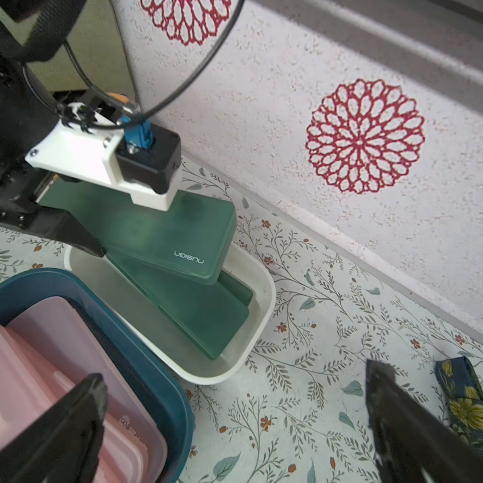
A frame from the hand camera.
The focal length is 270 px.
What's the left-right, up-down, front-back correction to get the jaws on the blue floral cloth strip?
29.4 cm right, 25.3 cm down and 13.9 cm forward.
